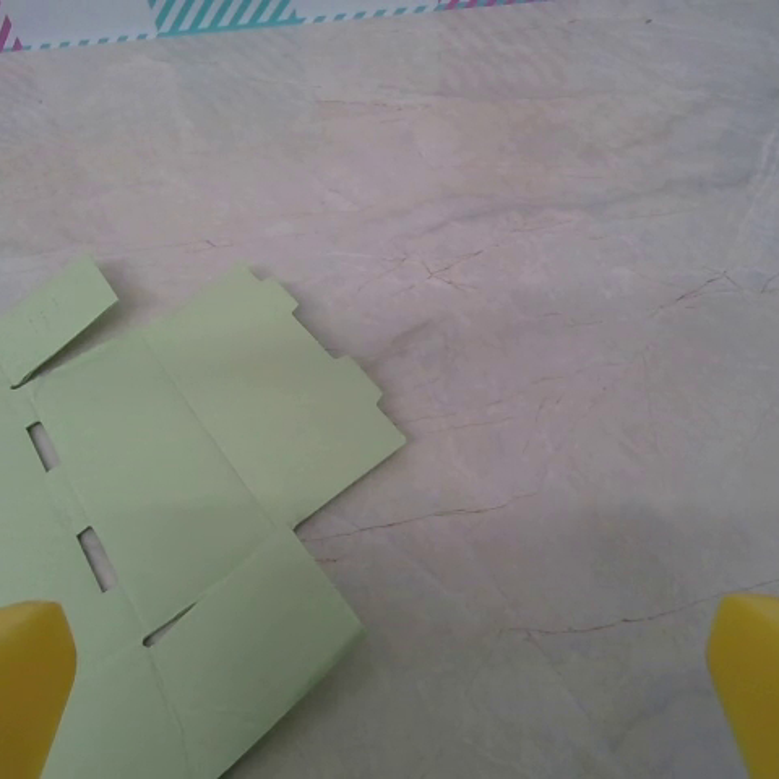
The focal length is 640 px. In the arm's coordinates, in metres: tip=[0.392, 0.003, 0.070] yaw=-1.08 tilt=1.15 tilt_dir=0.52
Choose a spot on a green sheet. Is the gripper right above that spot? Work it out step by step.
Green sheet: pixel (208, 426)
Where the gripper would land: (404, 727)
Gap right in the image ~ -0.058 m
Gap up in the image ~ 0.083 m
Image right, in the arm's axes = (cos(yaw), sin(yaw)) = (cos(-1.08), sin(-1.08)) = (0.471, -0.882)
Image up, in the arm's axes = (-sin(yaw), cos(yaw)) = (0.882, 0.471)
Move = gap right * image right + gap up * image up = -0.058 * (0.471, -0.882) + 0.083 * (0.882, 0.471) = (0.046, 0.090) m
Goal = tip + move = (0.392, 0.003) + (0.046, 0.090) = (0.438, 0.093) m
Length of the move = sqrt(0.046**2 + 0.090**2) = 0.101 m
Lined up (within 0.02 m)? 0.101 >= 0.02, so no
